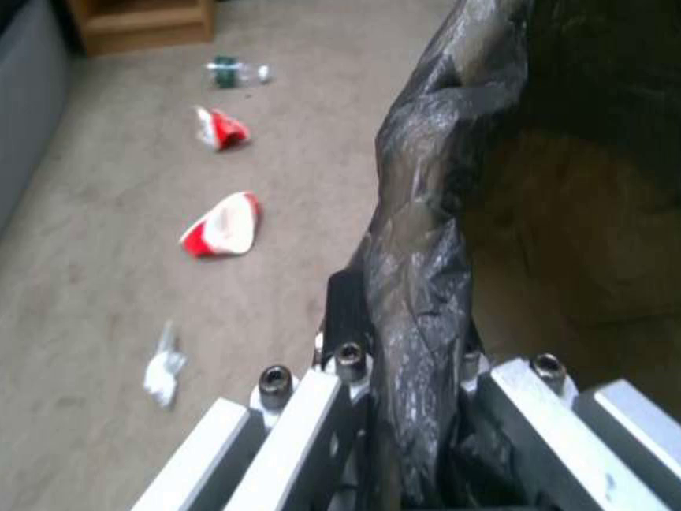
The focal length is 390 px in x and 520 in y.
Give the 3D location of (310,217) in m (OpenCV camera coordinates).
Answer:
(-0.064, -0.061, 0.837)

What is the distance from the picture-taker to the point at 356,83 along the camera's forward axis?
1.181 metres

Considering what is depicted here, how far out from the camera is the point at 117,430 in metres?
0.594

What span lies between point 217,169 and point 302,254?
326 mm

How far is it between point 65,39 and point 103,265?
863 mm

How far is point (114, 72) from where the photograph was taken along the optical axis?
127.5 cm

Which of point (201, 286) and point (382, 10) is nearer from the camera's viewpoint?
point (201, 286)

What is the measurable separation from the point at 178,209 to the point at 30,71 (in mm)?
524

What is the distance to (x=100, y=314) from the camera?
0.748 metres

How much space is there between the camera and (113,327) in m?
0.725

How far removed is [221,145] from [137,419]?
0.571 m

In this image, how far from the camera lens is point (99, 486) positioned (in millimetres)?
547

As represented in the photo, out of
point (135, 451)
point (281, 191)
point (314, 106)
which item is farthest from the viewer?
point (314, 106)

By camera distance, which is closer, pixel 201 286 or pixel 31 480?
pixel 31 480

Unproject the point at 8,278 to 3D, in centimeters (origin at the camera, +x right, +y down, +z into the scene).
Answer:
(-68.8, 3.6, 82.6)

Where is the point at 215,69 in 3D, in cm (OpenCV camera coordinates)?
(-36.9, -41.2, 116.1)

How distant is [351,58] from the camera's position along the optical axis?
50.14 inches

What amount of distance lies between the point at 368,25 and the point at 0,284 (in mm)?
1206

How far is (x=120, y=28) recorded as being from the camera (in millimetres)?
1345

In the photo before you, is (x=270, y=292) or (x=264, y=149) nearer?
(x=270, y=292)

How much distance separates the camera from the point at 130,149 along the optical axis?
1.055 metres

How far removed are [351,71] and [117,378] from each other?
911 millimetres

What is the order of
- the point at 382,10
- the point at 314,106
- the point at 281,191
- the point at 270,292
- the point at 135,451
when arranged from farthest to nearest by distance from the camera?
the point at 382,10 > the point at 314,106 > the point at 281,191 > the point at 270,292 > the point at 135,451
